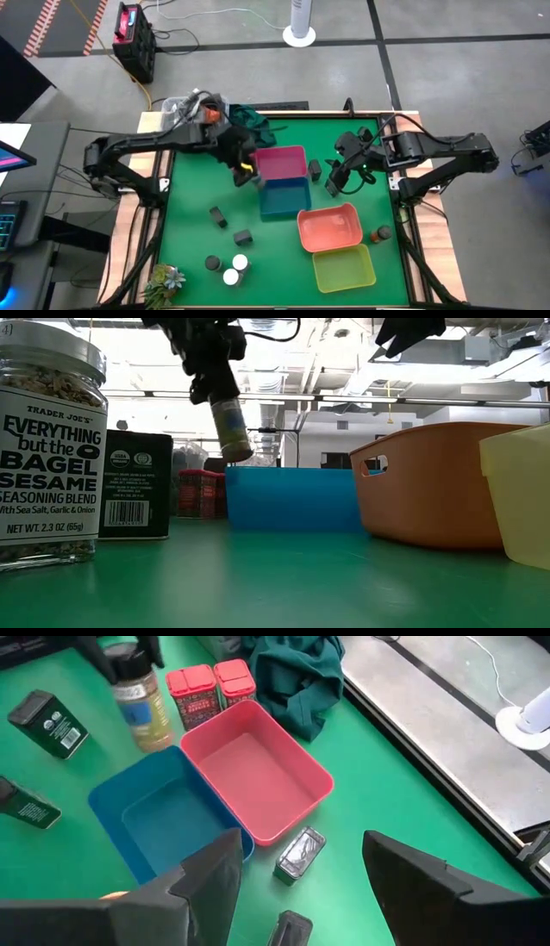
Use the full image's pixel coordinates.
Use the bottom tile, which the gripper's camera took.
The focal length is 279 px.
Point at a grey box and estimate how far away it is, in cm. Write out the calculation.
Location: (300, 851)
Edges: (287, 847), (310, 864)
Apparent span = √((310 − 287)² + (864 − 847)²) = 29 px
True span ≈ 3.1 cm
Depth = focal length × true span / apparent span = 279 × 3.1 / 29 = 29.8 cm
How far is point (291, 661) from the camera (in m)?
0.431
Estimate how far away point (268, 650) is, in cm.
42.6
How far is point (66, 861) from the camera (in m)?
0.359
